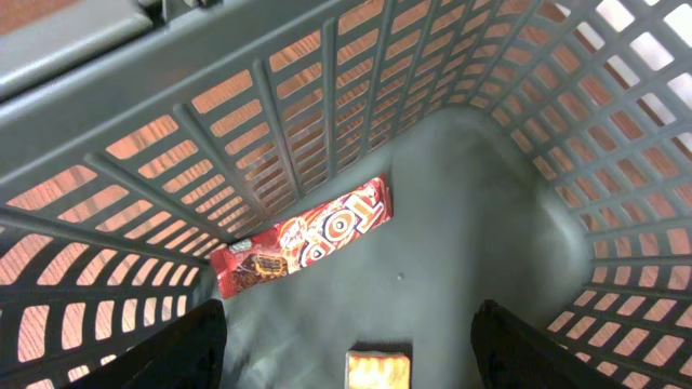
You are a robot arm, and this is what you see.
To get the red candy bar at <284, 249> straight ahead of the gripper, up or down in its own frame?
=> Down.
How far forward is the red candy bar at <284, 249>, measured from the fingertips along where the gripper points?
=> 19.7 centimeters.
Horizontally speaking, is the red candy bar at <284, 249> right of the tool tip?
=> No.
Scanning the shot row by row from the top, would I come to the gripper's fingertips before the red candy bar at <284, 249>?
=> No.
